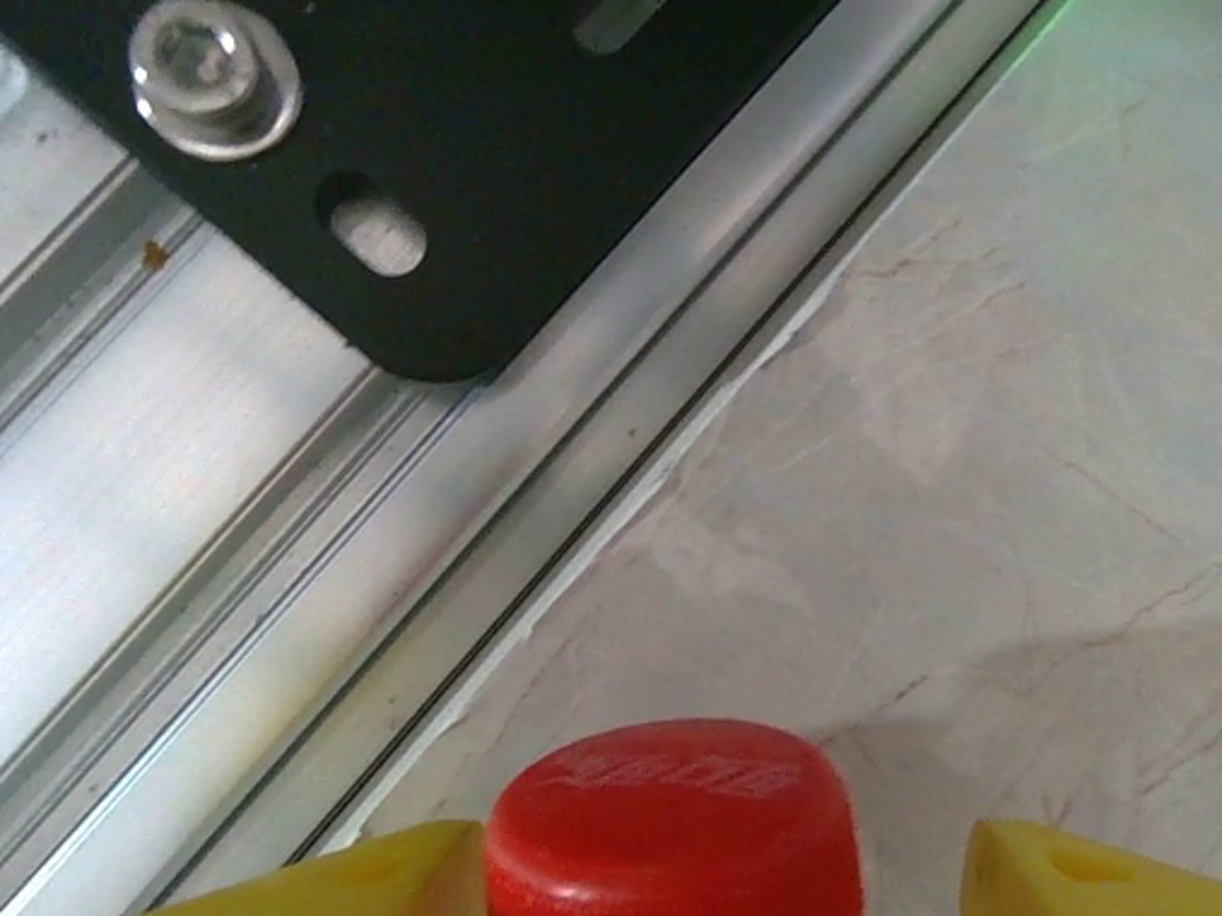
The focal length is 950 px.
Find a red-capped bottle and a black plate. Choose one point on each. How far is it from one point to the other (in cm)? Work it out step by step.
Red-capped bottle: at (671, 900), depth ≈ 6.5 cm
Black plate: at (483, 107), depth ≈ 9.3 cm
Difference across the image ≈ 7.0 cm
Depth difference = 9.3 - 6.5 = 2.8 cm
Straight-line distance = √(difference across the image² + depth difference²) = √(7.0² + 2.8²) = 7.5 cm
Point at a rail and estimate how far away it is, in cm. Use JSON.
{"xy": [247, 562], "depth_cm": 9.8}
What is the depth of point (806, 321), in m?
0.11
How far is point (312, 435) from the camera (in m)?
0.10
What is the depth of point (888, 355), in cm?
11.3
